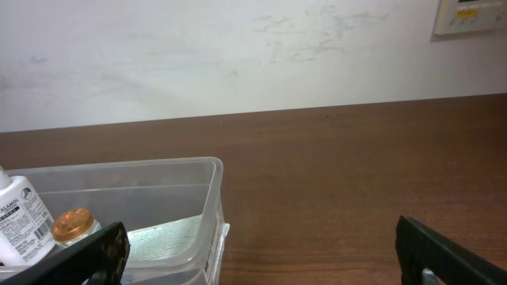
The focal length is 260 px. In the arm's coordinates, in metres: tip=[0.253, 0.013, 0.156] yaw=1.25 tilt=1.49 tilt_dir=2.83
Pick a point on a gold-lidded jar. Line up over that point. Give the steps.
Gold-lidded jar: at (74, 225)
Spot straight below the gripper: below the image
Error right in the image: about -0.203 m
Error up in the image: about 0.130 m
Image right, in the arm's axes = (cos(yaw), sin(yaw)) = (cos(1.25), sin(1.25)) = (0.315, 0.949)
Image up, in the arm's axes = (-sin(yaw), cos(yaw)) = (-0.949, 0.315)
Move = error right * image right + error up * image up = -0.203 * (0.315, 0.949) + 0.130 * (-0.949, 0.315) = (-0.187, -0.152) m
Goal = tip + move = (0.253, 0.013) + (-0.187, -0.152) = (0.066, -0.139) m
Distance to move = sqrt((-0.187)^2 + (-0.152)^2) = 0.241 m
Lined up before moving (within 0.02 m)? 0.241 >= 0.02, so no
